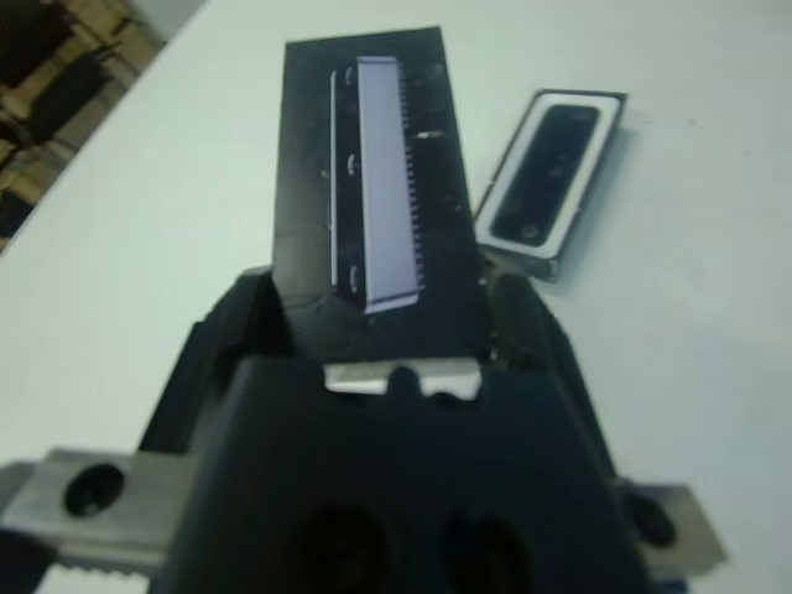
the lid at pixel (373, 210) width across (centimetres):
5.4
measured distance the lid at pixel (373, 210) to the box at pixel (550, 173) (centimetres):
13.2
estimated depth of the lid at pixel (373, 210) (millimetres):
103
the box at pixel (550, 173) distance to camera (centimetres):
18.9
